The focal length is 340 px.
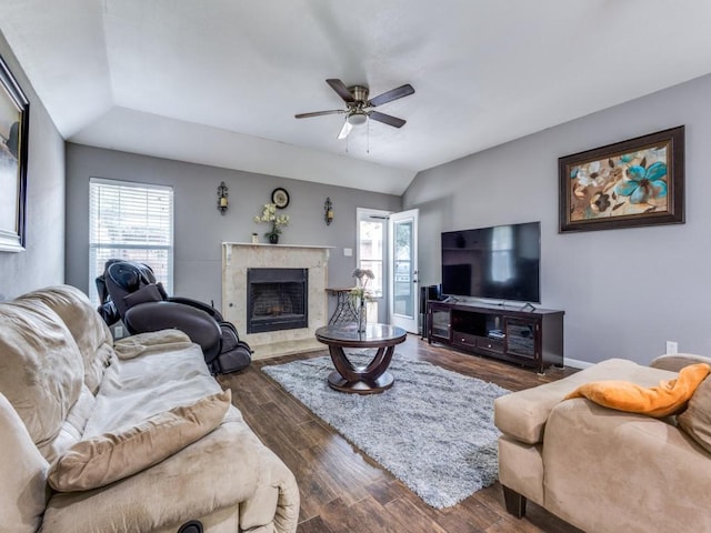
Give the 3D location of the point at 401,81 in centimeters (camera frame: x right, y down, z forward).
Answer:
(40, -162, 299)

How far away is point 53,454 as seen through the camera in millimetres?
1044

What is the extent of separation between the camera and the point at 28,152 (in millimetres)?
2312

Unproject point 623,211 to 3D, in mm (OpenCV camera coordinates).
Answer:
(2649, -543, 3361)

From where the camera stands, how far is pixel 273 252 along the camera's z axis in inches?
197

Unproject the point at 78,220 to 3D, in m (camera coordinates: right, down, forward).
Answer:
(-3.10, -0.52, 3.81)

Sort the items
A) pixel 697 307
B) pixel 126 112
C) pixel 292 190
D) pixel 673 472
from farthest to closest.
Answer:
pixel 292 190 → pixel 126 112 → pixel 697 307 → pixel 673 472

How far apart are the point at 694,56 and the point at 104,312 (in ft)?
18.7

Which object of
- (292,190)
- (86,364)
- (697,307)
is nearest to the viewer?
(86,364)

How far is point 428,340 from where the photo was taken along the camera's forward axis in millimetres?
4938

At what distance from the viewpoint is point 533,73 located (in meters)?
2.89

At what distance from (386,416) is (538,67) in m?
3.02

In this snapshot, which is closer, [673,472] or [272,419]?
[673,472]

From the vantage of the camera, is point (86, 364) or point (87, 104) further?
point (87, 104)

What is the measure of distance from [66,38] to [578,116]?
452cm

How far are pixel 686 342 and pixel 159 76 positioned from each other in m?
5.14

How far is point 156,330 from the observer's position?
3031 millimetres

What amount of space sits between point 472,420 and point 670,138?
10.1 feet

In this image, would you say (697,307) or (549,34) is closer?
(549,34)

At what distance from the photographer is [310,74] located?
2.90 meters

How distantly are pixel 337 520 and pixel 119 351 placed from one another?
72.9 inches

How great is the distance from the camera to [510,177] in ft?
14.4

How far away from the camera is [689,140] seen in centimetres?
298
